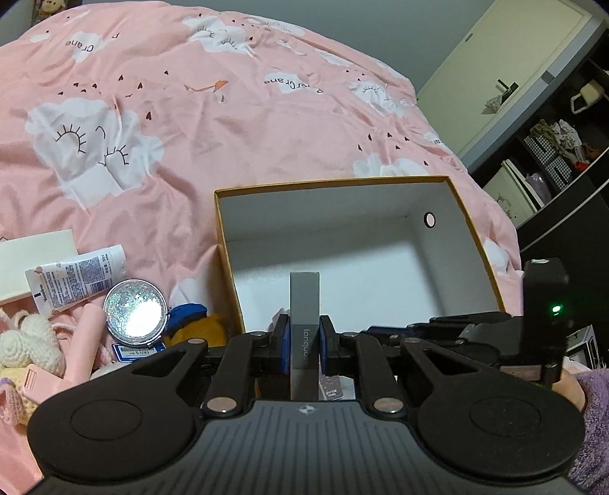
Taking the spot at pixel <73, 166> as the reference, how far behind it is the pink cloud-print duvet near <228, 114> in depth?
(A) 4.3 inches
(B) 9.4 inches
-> (A)
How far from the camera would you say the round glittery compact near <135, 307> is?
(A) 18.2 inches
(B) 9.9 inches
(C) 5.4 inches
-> (B)
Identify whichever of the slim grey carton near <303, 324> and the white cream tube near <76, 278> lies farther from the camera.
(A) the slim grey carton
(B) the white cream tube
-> (B)
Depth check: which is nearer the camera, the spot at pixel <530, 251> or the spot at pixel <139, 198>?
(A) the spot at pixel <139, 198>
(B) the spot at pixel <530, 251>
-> (A)
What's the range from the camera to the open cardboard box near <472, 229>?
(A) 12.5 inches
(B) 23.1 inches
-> (A)
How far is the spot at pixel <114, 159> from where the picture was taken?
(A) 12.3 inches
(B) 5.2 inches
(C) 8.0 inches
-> (A)
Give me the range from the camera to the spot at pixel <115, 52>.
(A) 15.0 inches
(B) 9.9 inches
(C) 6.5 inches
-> (A)
